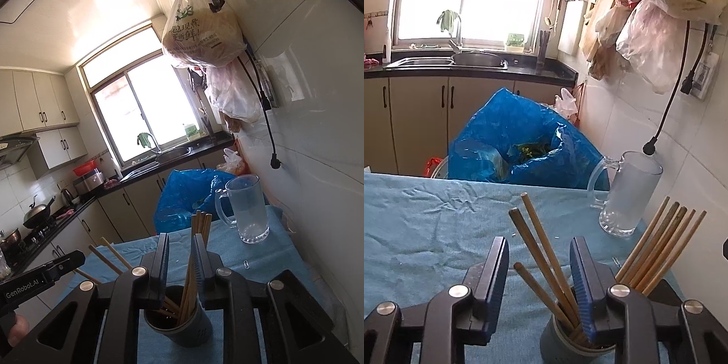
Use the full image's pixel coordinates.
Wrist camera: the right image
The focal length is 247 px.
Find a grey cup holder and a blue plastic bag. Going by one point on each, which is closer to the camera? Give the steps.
Grey cup holder: pixel (566, 347), depth ≈ 19.0 cm
Blue plastic bag: pixel (518, 140), depth ≈ 77.5 cm
Comparison: 19.0 < 77.5
Answer: grey cup holder
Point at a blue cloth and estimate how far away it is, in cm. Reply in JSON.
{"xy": [390, 233], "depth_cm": 35.6}
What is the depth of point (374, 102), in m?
1.180
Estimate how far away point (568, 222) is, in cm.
46.7
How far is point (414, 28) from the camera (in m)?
1.498
